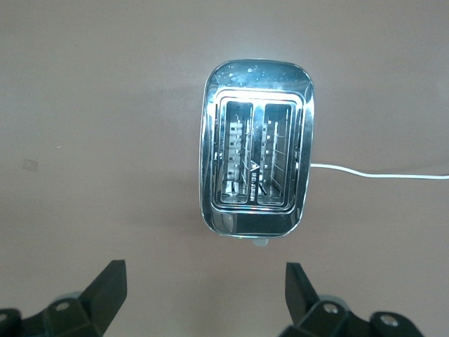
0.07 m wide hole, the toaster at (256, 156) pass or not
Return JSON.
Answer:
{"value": false}
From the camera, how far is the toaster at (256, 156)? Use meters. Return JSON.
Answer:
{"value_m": 0.375}
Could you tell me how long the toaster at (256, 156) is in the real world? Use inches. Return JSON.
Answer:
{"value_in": 9.7}
